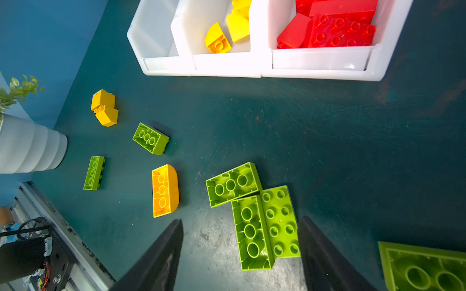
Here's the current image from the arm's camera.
Along the horizontal axis of the image, is the yellow sloped lego at x=165, y=192 left or right of the green brick at x=256, y=257? Answer: left
Given the location of the small yellow plastic brick at x=217, y=44, what camera-frame translation (left/right, up/down, forward/back) would bring the green brick at x=256, y=257 to it? In millimeters, please. No need to be exact. Answer: left: 49, then up: 251, then forward: 92
For moving the small yellow plastic brick at x=217, y=44 to the yellow sloped lego at x=165, y=192, state the direction in the image: up or down. Answer: down
is a 21 millimetres opening between the fingers too small for the yellow sloped lego at x=165, y=192? Answer: Yes
